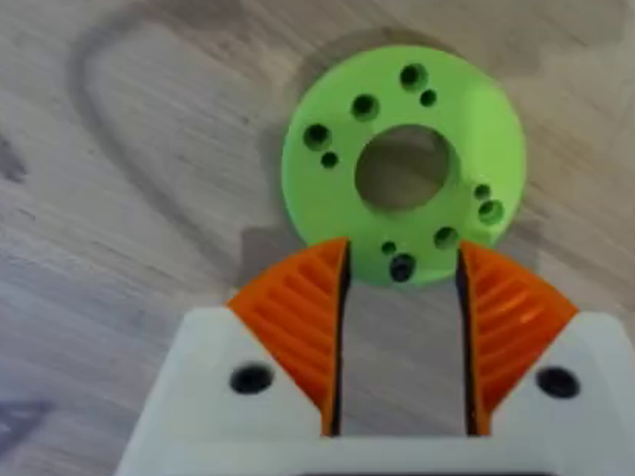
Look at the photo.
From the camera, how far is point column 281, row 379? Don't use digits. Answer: Twelve centimetres
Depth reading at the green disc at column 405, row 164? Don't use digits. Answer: Twenty-one centimetres
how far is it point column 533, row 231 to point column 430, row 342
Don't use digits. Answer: Seven centimetres
